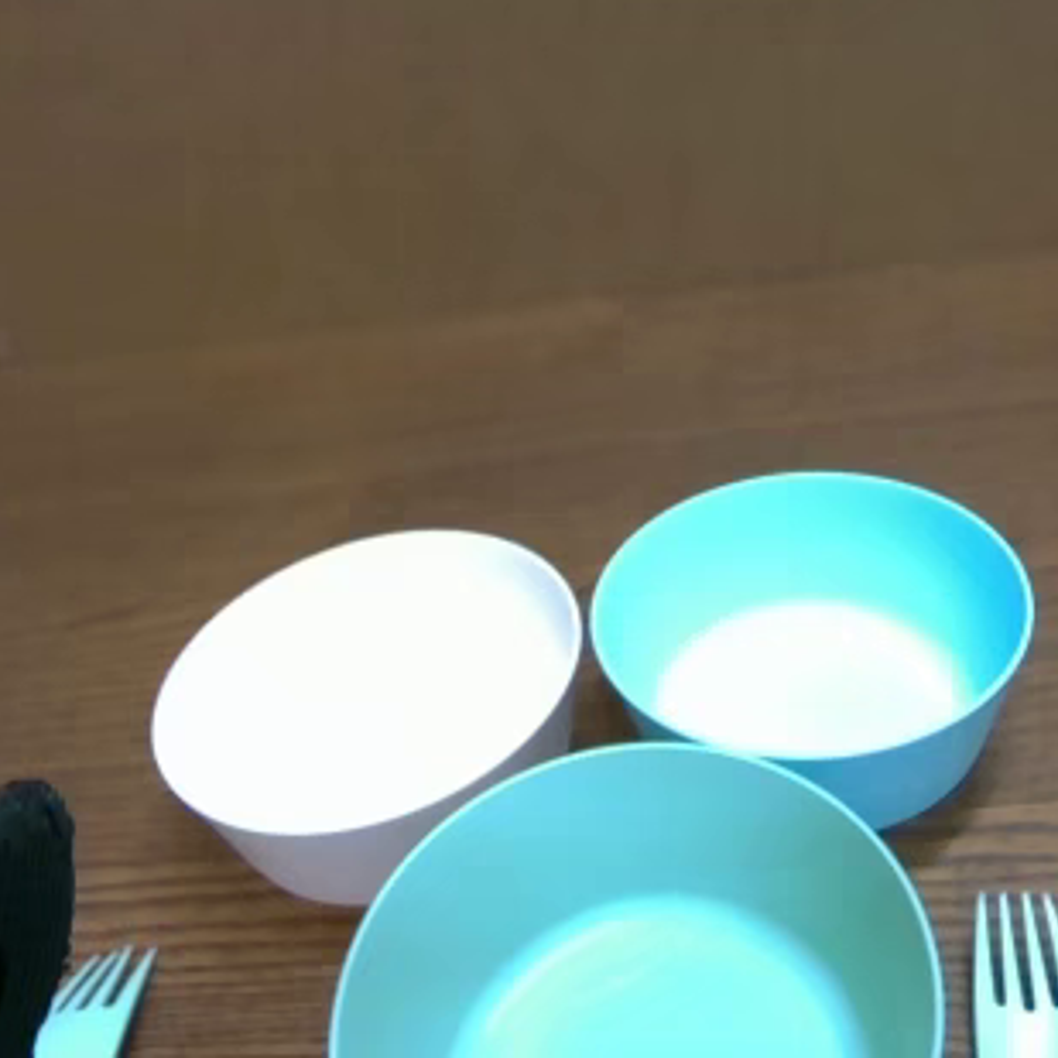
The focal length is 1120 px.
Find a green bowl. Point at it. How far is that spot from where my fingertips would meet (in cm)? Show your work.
Where the fingertips would meet: at (615, 839), depth ≈ 9.5 cm
Green bowl: at (659, 905), depth ≈ 27.3 cm
Ahead = object depth - fingertip depth = 27.3 - 9.5 = 17.8 cm
Right of the fingertips ≈ 0.9 cm
Down from the fingertips ≈ 7.9 cm
Distance = √(ahead² + right² + down²) = √(17.8² + 0.9² + 7.9²) = 19.5 cm
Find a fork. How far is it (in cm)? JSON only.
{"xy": [94, 1004], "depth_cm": 27.1}
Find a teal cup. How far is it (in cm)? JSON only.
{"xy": [816, 597], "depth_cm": 37.0}
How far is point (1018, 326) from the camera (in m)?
0.524
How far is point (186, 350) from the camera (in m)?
0.637
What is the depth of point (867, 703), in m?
0.333
